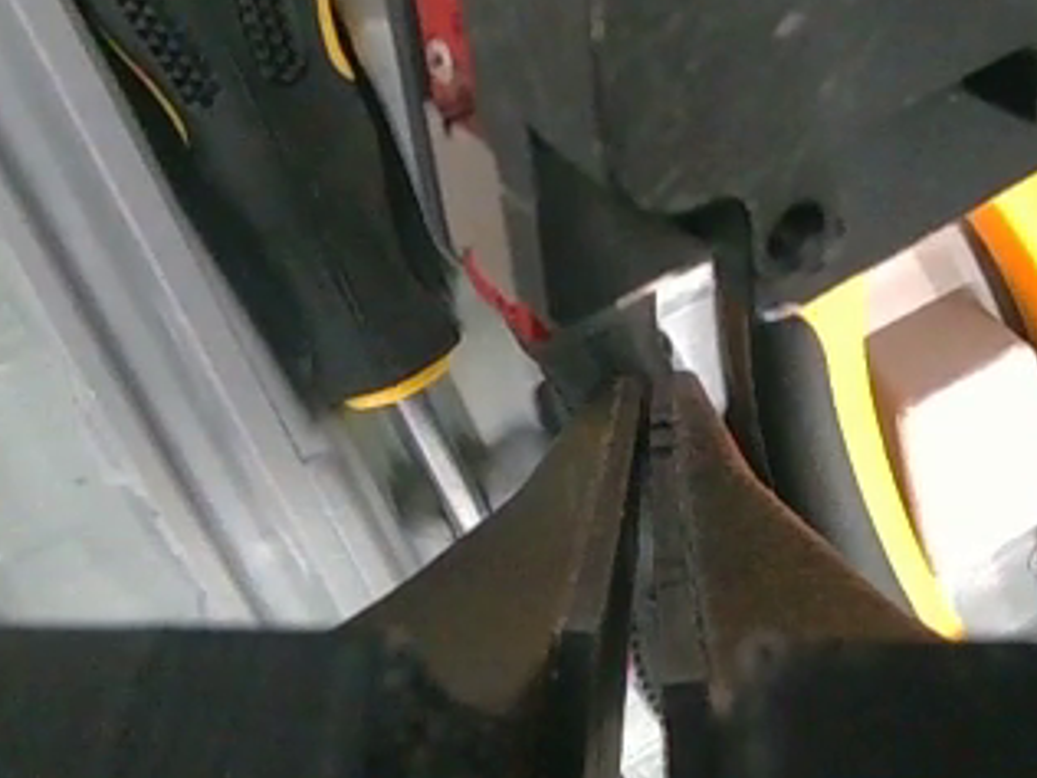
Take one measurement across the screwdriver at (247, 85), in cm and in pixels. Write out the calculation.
Actual size ≈ 2.4 cm
Edge pixels: (146, 136), (346, 36)
Size in pixels = √((346 − 146)² + (136 − 36)²) = 224 px
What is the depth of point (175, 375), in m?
0.143
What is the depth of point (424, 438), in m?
0.154
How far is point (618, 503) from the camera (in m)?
0.102
